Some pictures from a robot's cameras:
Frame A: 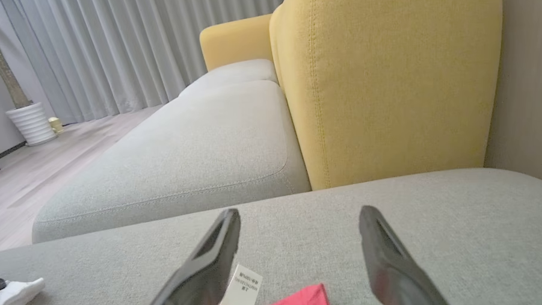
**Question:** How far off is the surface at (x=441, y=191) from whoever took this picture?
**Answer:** ~329 mm.

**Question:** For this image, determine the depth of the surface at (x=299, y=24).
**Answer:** ~447 mm.

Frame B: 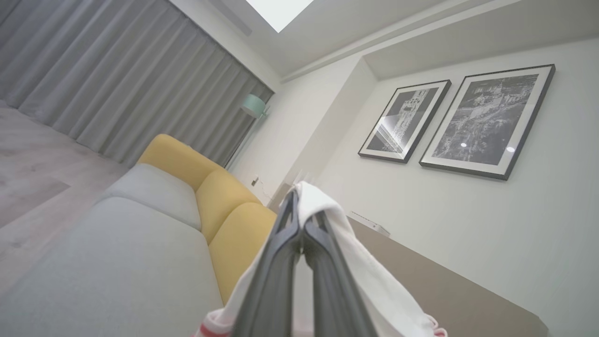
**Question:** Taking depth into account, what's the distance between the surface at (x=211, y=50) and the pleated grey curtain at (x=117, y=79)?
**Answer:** ~1222 mm.

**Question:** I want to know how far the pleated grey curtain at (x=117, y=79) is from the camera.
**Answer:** ~2690 mm.

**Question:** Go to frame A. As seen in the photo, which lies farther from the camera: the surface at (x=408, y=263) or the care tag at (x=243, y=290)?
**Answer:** The care tag at (x=243, y=290).

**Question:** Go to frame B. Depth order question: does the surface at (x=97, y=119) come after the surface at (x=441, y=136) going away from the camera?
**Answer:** Yes.

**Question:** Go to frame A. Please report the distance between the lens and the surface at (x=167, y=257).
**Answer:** ~301 mm.

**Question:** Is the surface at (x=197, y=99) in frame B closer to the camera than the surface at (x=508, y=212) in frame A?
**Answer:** No.

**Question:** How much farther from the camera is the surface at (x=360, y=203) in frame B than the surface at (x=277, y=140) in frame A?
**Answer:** 785 mm.

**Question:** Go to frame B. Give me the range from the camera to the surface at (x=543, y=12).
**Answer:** ~966 mm.

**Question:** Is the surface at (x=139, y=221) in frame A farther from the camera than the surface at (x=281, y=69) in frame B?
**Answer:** No.

